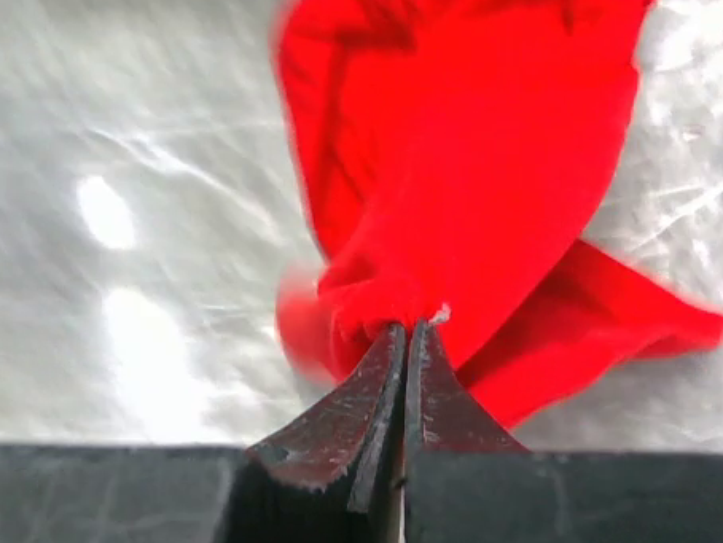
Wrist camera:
Which is further into the scene, the surface at (711,70) or the surface at (607,289)?
A: the surface at (607,289)
B: the surface at (711,70)
B
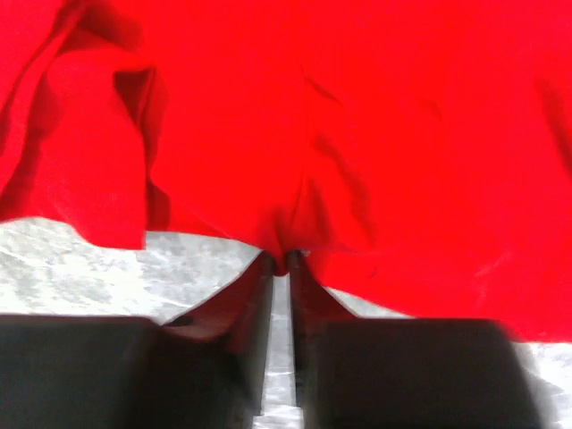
Which is further into the scene, the surface at (441,121) or the surface at (121,280)?
A: the surface at (441,121)
B: the surface at (121,280)
B
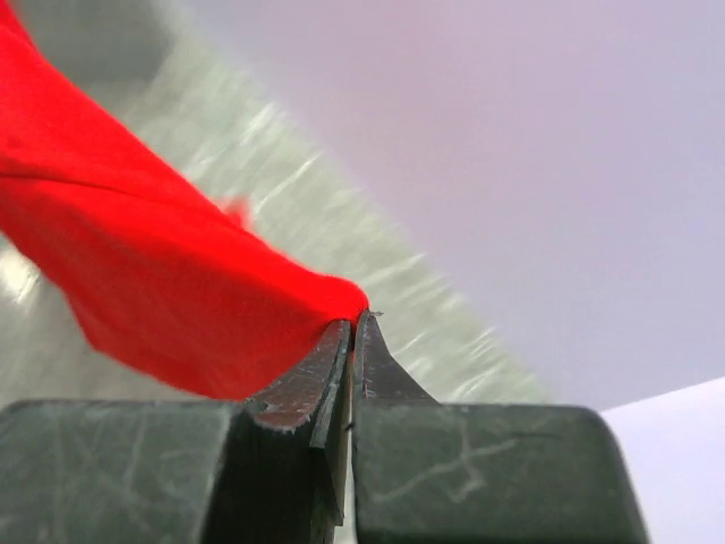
Which is further into the scene, the surface at (272,385) or the surface at (536,136)?
A: the surface at (536,136)
B: the surface at (272,385)
A
